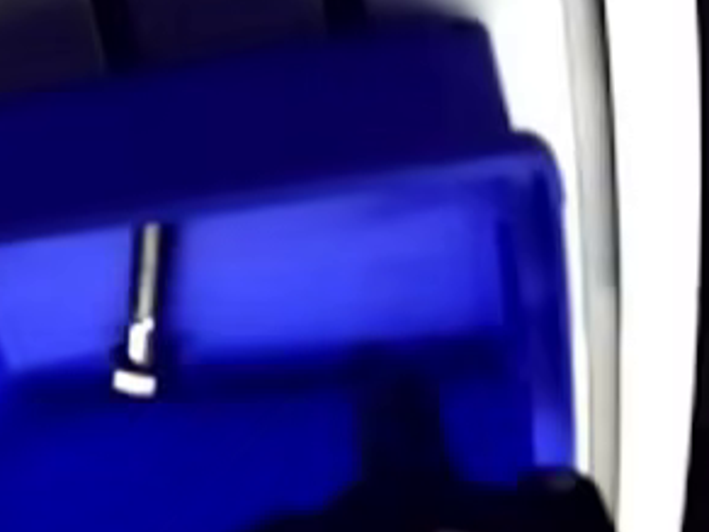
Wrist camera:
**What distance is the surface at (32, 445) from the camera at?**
Maybe 23.1 cm.

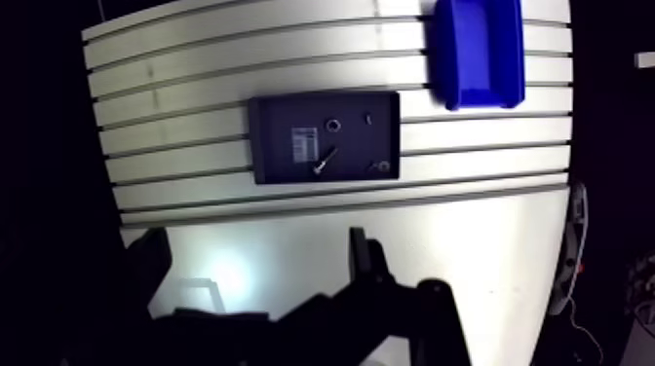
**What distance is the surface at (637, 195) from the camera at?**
Maybe 152.3 cm.

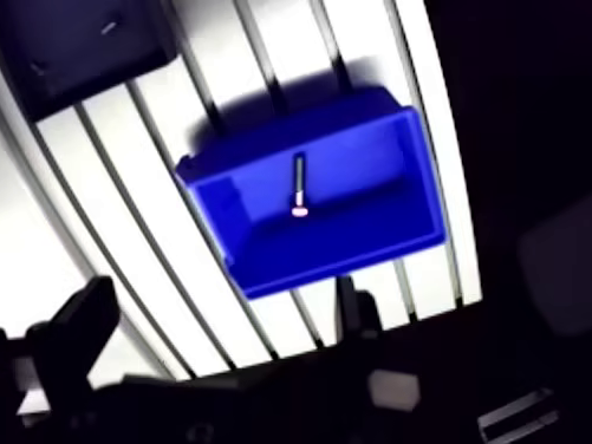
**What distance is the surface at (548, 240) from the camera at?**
Maybe 91.5 cm.

